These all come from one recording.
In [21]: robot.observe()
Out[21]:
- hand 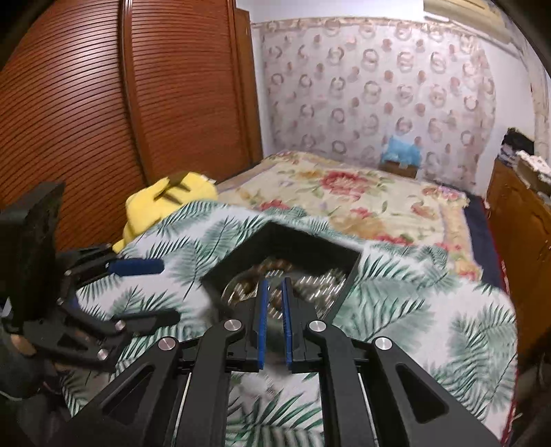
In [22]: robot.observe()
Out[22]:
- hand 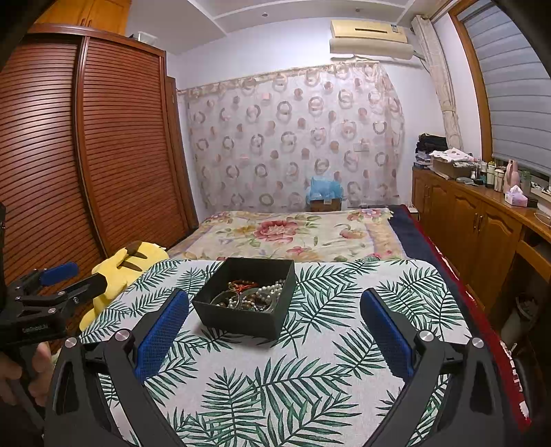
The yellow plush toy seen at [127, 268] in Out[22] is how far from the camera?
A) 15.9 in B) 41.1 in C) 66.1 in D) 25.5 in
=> D)
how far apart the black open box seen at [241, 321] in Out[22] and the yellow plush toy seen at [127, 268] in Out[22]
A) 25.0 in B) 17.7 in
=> A)
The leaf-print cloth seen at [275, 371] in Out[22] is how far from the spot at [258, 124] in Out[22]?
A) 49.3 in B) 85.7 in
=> B)
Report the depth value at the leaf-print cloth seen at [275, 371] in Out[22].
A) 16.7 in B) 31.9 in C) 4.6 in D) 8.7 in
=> D)
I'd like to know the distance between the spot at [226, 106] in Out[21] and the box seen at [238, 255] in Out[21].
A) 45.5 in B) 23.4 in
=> A)
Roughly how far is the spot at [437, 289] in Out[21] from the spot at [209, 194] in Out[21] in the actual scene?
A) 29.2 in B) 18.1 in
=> A)
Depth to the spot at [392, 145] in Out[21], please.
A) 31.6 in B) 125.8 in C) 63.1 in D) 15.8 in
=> C)
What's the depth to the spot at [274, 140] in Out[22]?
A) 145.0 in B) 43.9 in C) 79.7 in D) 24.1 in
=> C)
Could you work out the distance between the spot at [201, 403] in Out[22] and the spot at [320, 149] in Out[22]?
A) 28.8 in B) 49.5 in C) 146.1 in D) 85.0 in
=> D)
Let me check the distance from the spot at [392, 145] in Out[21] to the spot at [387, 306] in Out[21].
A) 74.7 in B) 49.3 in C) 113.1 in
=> A)
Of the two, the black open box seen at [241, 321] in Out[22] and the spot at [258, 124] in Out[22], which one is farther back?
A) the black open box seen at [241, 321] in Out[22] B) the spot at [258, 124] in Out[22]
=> B)
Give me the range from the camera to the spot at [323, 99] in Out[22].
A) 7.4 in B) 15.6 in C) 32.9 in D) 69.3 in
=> D)
